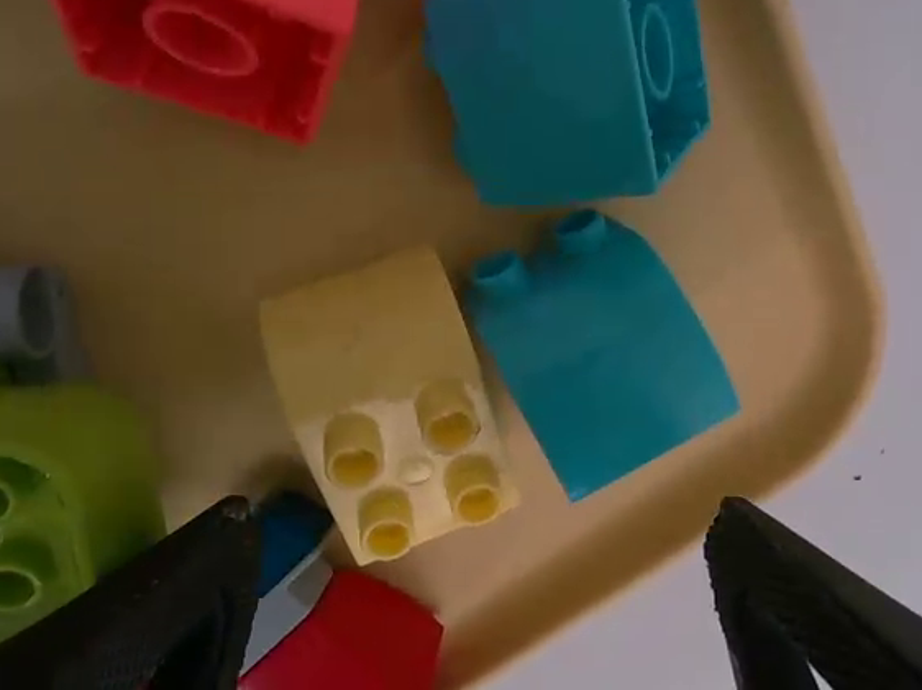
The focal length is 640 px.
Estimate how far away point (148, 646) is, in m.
0.06
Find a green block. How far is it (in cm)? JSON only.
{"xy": [38, 512], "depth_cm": 8.5}
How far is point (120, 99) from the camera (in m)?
0.10
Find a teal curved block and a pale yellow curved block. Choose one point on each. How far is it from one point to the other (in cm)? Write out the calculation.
Teal curved block: at (611, 354), depth ≈ 10.2 cm
Pale yellow curved block: at (369, 343), depth ≈ 10.3 cm
Offset across the image ≈ 3.9 cm
Depth offset = 10.3 - 10.2 = 0.1 cm
Total distance = √(offset across the image² + depth offset²) = √(3.9² + 0.1²) = 3.9 cm
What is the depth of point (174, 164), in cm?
10.2
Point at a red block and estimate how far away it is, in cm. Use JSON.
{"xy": [210, 2], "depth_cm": 7.0}
